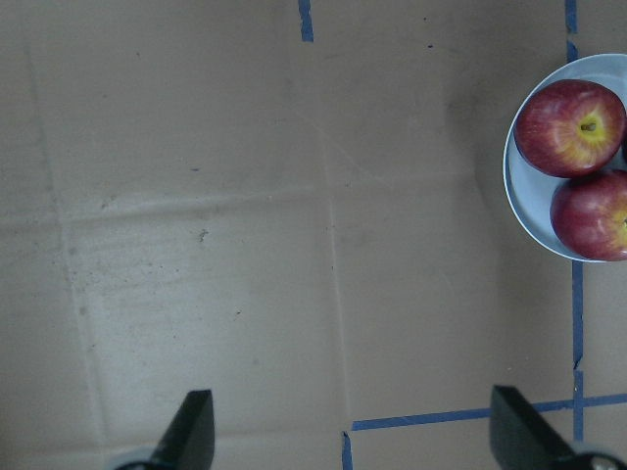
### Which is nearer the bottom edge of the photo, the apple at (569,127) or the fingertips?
The fingertips are closer to the bottom edge than the apple at (569,127).

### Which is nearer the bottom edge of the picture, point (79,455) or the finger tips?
Point (79,455) is nearer the bottom of the picture than the finger tips.

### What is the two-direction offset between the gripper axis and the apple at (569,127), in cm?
It's 18.2 cm right and 12.1 cm up.

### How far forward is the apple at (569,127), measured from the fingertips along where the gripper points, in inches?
Approx. 8.0 in.

